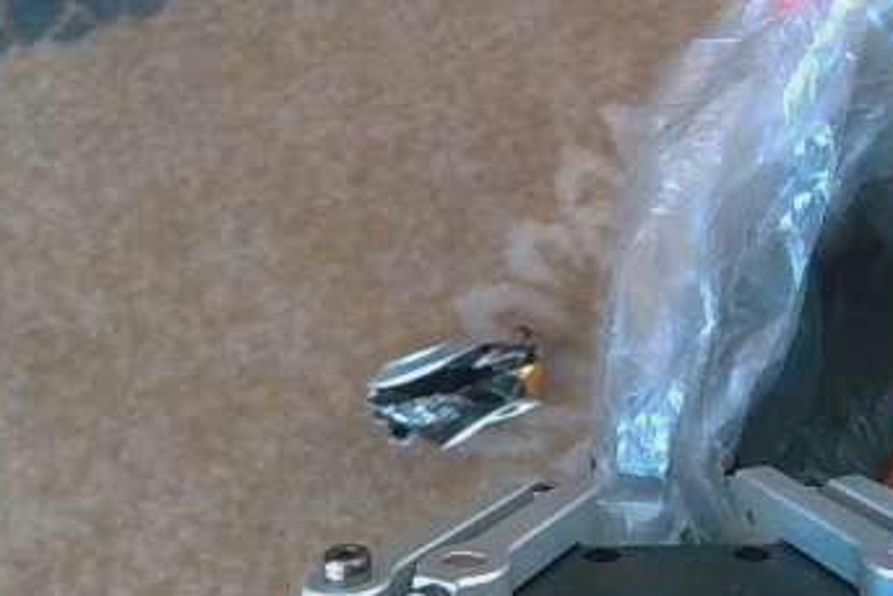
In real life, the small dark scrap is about three inches long.
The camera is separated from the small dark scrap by eighteen inches.
